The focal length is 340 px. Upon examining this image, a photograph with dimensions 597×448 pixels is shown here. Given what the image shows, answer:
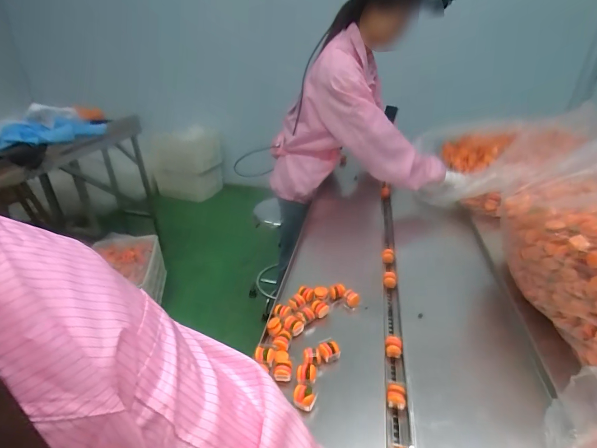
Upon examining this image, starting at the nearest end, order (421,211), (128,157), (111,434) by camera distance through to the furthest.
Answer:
1. (111,434)
2. (421,211)
3. (128,157)

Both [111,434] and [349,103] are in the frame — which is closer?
[111,434]

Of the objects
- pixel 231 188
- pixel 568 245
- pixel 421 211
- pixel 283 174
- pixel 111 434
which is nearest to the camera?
pixel 111 434

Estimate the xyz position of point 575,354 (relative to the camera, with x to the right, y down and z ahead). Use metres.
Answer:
(0.491, 0.231, 0.602)

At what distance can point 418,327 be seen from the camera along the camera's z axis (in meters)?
1.31

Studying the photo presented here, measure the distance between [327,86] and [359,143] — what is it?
0.22 meters

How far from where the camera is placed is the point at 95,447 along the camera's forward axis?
0.19 meters

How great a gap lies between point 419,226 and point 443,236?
0.09m

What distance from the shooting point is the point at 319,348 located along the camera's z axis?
0.61 m

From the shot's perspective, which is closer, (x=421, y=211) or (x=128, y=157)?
(x=421, y=211)

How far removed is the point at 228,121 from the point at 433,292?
41.86 inches

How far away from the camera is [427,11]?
2.734ft

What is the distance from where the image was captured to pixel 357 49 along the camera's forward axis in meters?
0.97

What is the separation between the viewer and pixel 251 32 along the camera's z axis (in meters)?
0.85

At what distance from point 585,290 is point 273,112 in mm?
948

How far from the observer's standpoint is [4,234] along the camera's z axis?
0.656 ft

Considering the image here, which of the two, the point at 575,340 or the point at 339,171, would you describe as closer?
the point at 575,340

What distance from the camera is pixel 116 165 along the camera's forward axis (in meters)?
2.15

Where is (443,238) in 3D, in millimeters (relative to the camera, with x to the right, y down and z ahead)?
(490, 48, 1148)

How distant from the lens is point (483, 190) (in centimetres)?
96.5

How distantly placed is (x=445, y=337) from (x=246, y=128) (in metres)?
1.11

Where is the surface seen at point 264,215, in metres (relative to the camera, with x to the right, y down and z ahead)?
(-0.149, -0.039, 1.489)

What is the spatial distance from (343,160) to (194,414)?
1.25 metres
